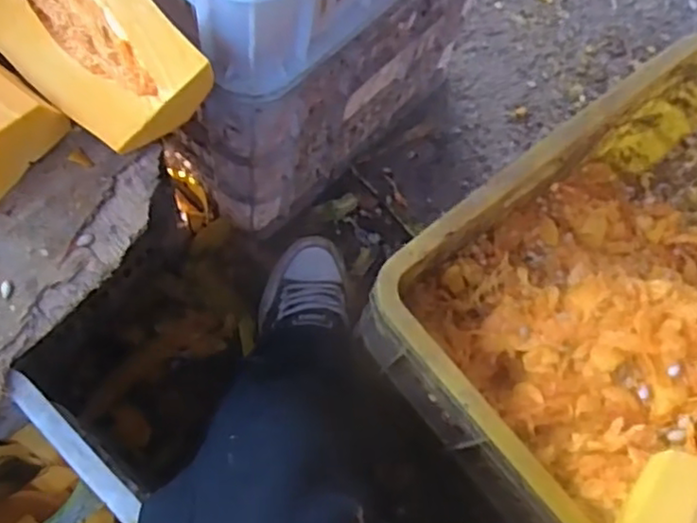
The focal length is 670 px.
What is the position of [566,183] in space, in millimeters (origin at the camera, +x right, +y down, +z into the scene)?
(204, -72, 710)

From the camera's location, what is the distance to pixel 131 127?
1.374ft

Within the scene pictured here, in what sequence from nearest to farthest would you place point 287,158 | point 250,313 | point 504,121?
1. point 287,158
2. point 250,313
3. point 504,121

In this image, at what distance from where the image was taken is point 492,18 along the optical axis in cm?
91.8

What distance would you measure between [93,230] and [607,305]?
1.186 ft

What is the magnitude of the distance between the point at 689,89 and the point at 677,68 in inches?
1.52

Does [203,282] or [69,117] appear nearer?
[69,117]

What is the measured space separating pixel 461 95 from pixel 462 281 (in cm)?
35.4

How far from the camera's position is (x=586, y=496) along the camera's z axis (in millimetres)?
468

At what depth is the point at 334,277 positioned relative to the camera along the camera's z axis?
71.4 centimetres

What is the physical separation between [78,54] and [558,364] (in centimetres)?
39.6

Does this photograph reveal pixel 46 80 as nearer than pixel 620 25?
Yes

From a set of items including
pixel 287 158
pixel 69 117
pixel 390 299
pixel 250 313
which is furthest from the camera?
pixel 250 313

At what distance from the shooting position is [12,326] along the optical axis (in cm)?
40.0

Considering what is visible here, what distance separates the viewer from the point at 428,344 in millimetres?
471

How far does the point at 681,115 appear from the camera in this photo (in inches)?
25.59

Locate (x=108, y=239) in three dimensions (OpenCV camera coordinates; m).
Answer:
(-0.160, -0.015, 0.429)

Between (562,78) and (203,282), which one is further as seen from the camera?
(562,78)

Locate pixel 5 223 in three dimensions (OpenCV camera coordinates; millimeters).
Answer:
(-230, -26, 423)

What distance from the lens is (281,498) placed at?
31.4 centimetres

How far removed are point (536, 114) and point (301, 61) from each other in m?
0.45

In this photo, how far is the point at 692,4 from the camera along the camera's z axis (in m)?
0.96

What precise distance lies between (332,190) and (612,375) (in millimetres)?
396
